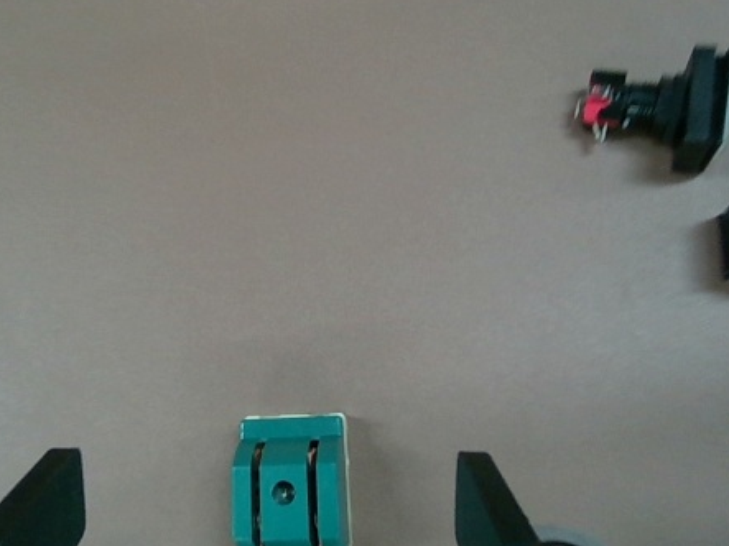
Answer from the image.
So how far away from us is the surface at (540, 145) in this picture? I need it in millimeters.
326 mm
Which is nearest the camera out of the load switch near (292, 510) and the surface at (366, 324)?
The load switch near (292, 510)
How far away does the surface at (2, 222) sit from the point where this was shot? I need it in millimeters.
325 mm
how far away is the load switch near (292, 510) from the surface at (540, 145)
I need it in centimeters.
21.0 cm
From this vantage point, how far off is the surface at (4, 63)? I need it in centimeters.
35.2 cm
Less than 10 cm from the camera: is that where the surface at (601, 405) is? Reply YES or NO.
NO
